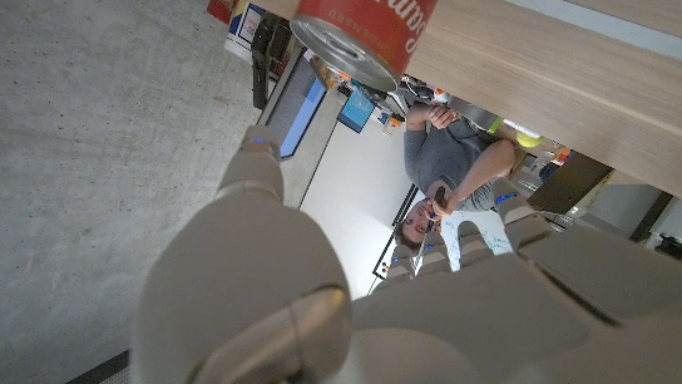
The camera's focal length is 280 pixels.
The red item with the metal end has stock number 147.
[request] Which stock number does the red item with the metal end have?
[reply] Stock number 147.
[request] Seen from the camera, which is farther off, the spot at column 398, row 170 or the can at column 370, row 15?
[reply] the spot at column 398, row 170
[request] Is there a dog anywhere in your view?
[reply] No, I don't see a dog.
[request] Find the distance between the spot at column 159, row 4 and the camera. (Unit: mm)
[reply] approx. 907 mm
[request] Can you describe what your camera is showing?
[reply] My camera shows a tilted indoor workspace with my pale robotic fingers in front, a red can by a wooden surface, and a person in a grey T-shirt in the background with screens nearby.
[request] How far off is the spot at column 29, row 207 from whoever took this picture (mm)?
[reply] approx. 845 mm
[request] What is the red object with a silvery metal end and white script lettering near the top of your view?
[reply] It is a can that looks like condensed soup.
